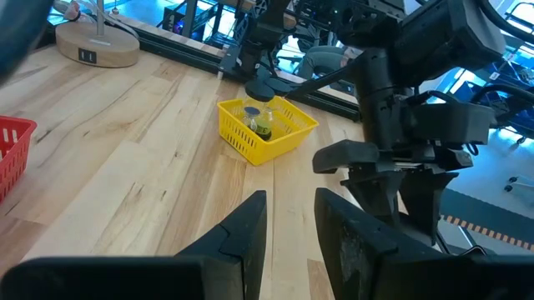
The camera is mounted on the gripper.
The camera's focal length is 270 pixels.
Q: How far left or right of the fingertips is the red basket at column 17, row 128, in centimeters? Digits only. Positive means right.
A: -25.7
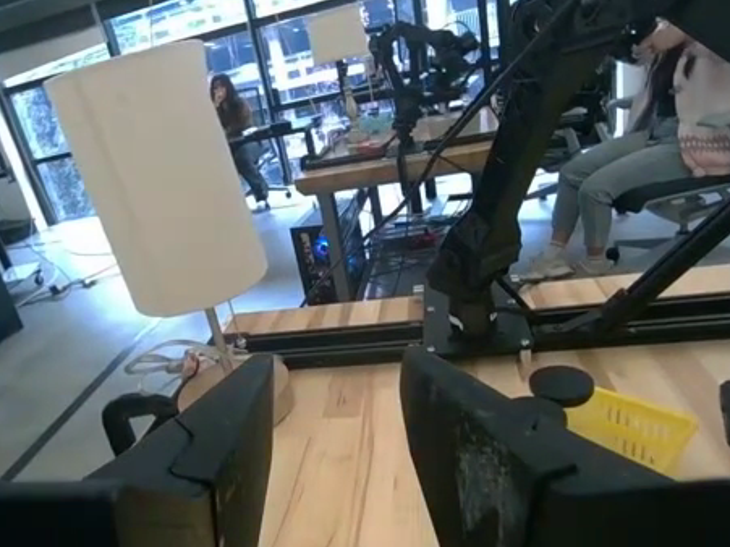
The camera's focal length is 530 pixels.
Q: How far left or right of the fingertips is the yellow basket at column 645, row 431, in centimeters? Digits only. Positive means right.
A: 27.6
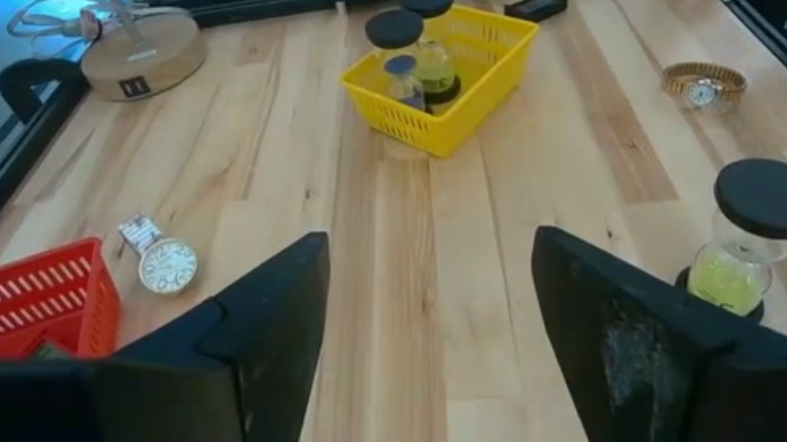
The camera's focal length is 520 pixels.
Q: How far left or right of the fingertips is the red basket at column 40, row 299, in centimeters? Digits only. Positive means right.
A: -25.7
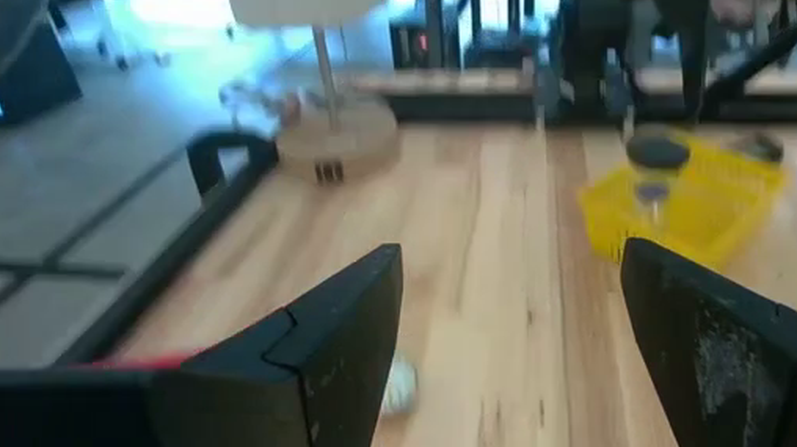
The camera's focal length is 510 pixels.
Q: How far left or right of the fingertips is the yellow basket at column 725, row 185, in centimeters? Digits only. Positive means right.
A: 21.8
